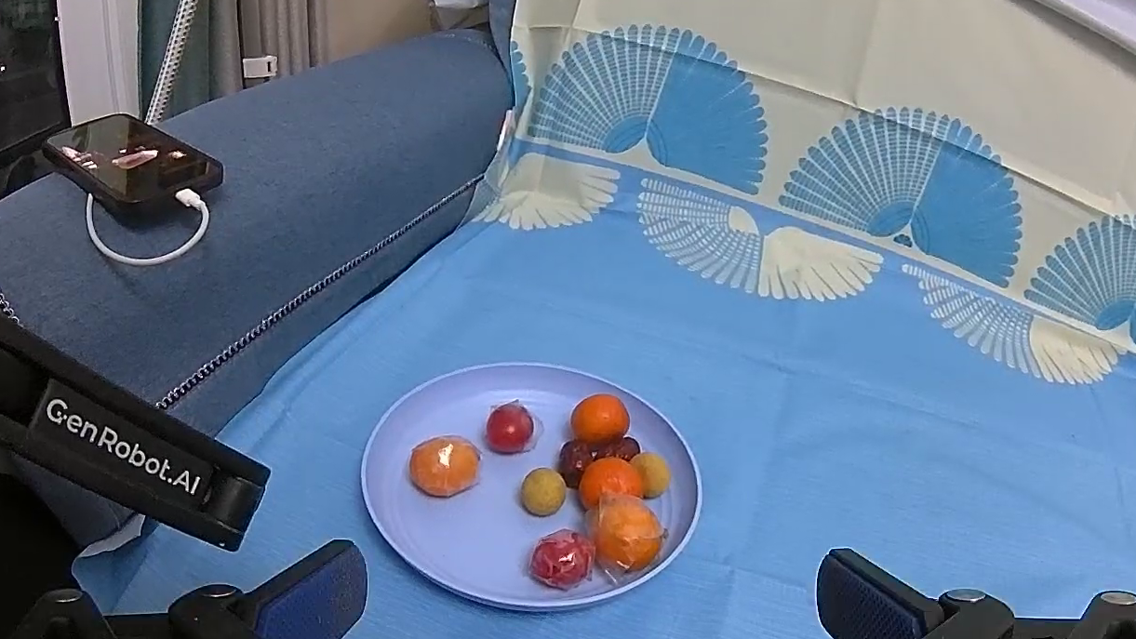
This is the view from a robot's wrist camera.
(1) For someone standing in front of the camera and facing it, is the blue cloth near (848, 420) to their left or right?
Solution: left
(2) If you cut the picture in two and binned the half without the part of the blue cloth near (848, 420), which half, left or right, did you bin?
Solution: left
